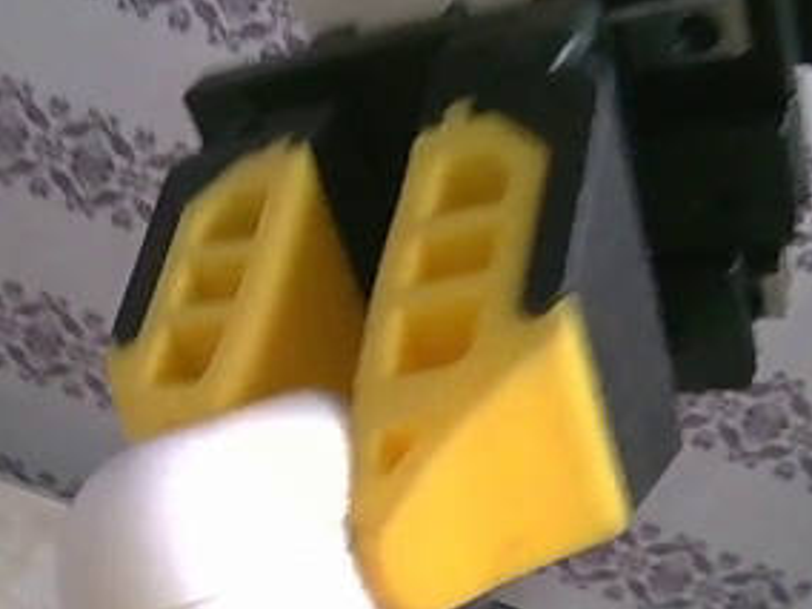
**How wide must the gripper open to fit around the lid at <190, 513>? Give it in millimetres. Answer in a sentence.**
For the lid at <190, 513>, the width is 17 mm.

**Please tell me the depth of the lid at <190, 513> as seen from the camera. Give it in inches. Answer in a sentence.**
From the viewpoint of this photo, the lid at <190, 513> is 4.1 in away.

